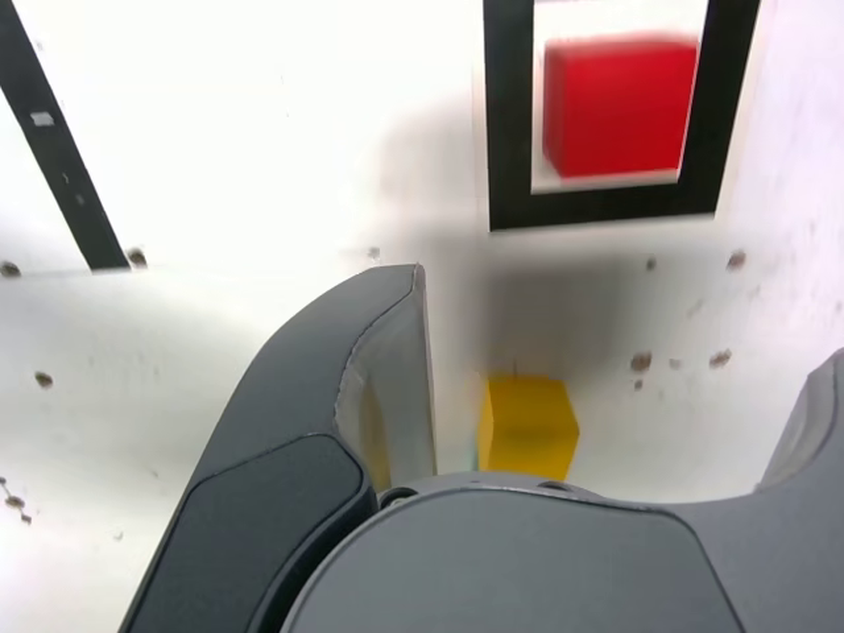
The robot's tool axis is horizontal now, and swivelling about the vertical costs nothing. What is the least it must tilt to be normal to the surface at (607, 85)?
88°

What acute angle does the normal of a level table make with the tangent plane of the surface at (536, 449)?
86°

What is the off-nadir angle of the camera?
31°

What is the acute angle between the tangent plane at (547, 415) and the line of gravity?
0°

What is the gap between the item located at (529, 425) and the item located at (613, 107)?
4.7 inches

